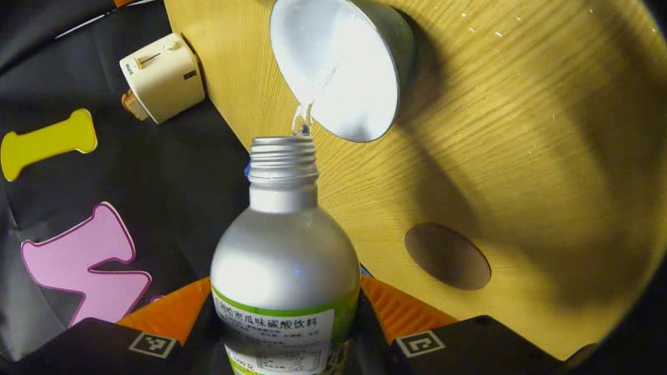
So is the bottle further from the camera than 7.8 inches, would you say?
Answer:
No.
